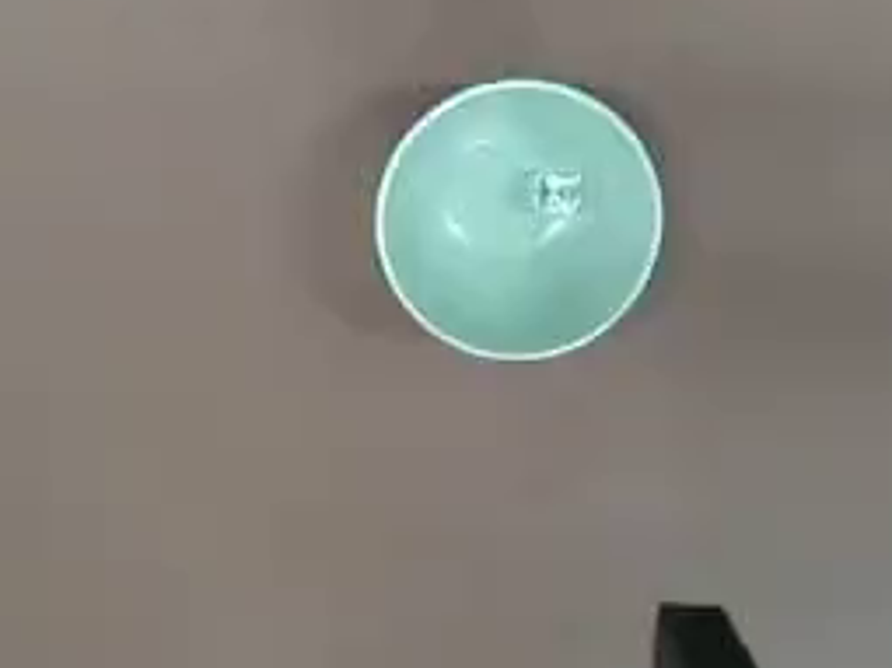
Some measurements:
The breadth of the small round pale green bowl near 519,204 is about 125 millimeters.
